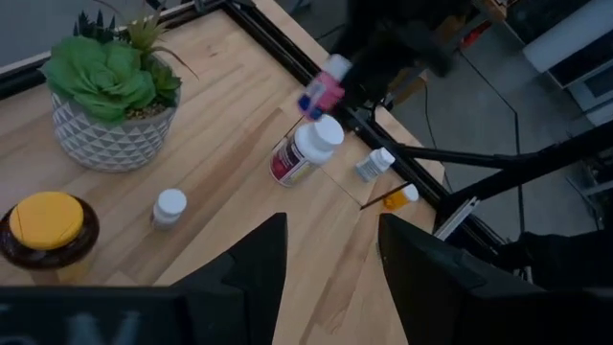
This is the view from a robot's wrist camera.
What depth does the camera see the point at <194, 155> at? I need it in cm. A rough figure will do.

51 centimetres

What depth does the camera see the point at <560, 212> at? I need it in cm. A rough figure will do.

388 centimetres

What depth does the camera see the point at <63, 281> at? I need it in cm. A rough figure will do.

31 centimetres

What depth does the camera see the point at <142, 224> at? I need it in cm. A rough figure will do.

42 centimetres

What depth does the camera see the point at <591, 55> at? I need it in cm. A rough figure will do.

485 centimetres

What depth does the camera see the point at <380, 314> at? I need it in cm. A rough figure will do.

57 centimetres

